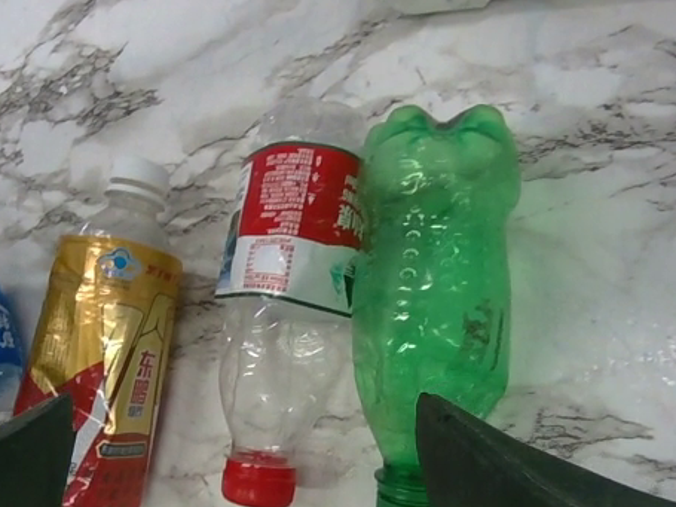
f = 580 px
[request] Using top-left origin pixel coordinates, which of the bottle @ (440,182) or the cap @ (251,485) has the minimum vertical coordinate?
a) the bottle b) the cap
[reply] a
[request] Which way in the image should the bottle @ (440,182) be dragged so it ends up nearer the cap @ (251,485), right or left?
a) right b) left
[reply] b
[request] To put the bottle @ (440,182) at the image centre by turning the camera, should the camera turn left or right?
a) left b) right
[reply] b
